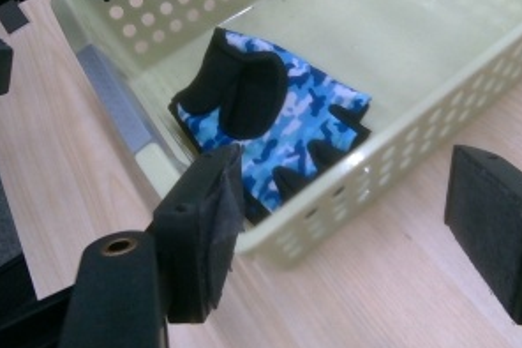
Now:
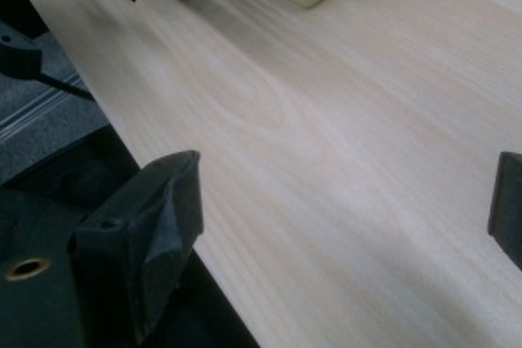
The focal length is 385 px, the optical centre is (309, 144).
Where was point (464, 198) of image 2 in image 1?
out of view
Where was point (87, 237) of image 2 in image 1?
on the gripper
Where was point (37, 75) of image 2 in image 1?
moved
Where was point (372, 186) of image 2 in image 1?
out of view
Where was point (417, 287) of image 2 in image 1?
out of view
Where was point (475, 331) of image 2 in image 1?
out of view
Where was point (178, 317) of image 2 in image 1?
out of view
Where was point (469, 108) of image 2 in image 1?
out of view
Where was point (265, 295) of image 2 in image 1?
out of view
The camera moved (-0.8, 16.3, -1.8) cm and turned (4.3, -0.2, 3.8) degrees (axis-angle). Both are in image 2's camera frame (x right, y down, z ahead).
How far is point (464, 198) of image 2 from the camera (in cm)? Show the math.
Same point in image 1: out of view, so can't triangulate
Depth by eye: about 14.7 cm
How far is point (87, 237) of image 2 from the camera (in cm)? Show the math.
Same point in image 1: it moves with the camera, so can't triangulate
Depth by eye: about 6.1 cm
